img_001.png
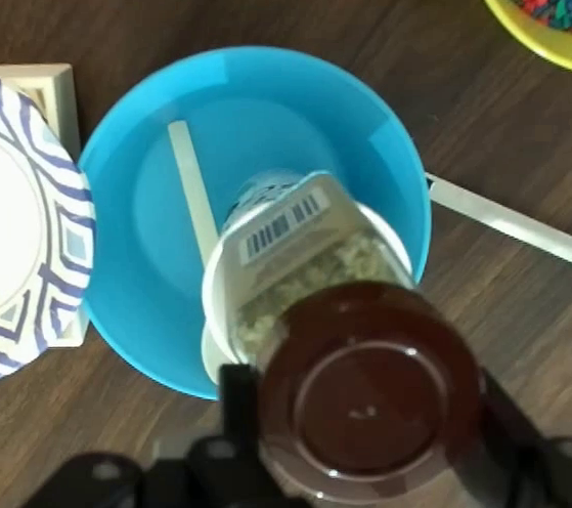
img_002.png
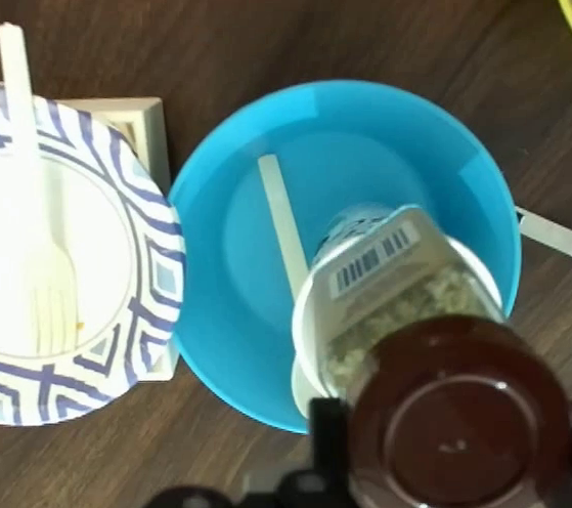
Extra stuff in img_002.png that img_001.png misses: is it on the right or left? left
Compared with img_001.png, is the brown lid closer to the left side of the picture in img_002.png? no
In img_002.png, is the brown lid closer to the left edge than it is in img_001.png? no
